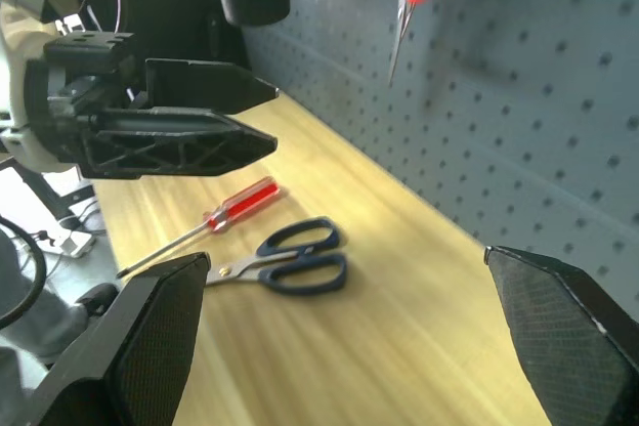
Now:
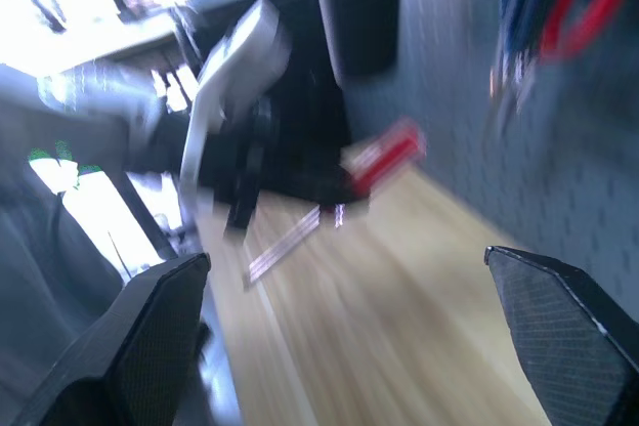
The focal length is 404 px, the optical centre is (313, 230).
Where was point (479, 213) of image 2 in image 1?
[372, 158]
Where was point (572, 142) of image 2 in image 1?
[445, 82]
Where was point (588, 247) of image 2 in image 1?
[460, 182]
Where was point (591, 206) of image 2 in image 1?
[461, 143]
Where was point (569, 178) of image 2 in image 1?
[443, 118]
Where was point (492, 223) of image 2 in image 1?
[383, 167]
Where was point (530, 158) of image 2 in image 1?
[412, 100]
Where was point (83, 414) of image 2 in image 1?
on the gripper
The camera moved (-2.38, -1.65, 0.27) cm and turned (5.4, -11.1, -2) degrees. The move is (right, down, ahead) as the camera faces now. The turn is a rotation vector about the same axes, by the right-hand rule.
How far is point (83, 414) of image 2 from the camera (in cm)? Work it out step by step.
Match in image 1: it moves with the camera, so can't triangulate
Estimated depth ≈ 5.9 cm
